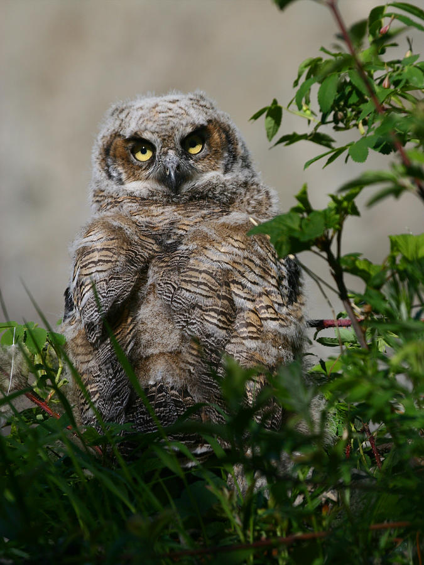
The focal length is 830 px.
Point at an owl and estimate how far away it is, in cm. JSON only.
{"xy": [176, 268], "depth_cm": 82.5}
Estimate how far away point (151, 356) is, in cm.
80.2
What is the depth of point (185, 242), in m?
0.854
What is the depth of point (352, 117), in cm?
84.1
